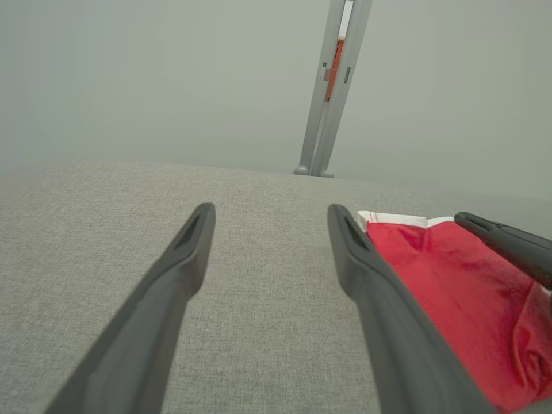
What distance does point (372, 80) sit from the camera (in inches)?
25.76

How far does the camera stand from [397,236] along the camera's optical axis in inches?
10.22

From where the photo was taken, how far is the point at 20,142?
659 mm

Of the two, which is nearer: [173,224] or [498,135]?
[173,224]

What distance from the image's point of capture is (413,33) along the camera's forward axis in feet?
1.984

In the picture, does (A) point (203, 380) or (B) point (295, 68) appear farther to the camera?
(B) point (295, 68)

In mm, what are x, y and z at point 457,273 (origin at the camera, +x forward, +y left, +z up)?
(267, -168, -62)

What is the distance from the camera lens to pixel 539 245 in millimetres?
210

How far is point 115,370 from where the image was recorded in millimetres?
52

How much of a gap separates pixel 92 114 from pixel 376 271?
0.773m

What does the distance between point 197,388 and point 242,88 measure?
61.7cm

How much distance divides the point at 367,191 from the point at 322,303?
233 millimetres

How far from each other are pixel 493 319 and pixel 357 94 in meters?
0.567

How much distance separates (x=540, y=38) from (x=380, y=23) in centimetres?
39.3

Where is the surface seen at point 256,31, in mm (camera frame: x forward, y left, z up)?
(586, 41, 378)

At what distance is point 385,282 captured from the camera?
79mm

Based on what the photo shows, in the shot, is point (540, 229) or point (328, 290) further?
point (540, 229)

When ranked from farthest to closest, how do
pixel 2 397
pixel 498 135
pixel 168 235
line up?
pixel 498 135 → pixel 168 235 → pixel 2 397

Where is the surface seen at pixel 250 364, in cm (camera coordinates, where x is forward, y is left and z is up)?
(18.7, 1.7, -10.4)

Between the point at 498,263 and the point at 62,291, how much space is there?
381 millimetres

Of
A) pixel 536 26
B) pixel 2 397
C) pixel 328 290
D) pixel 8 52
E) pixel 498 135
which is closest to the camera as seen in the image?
pixel 2 397

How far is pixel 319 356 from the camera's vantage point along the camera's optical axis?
7.83 inches

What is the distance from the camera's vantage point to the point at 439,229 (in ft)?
1.000
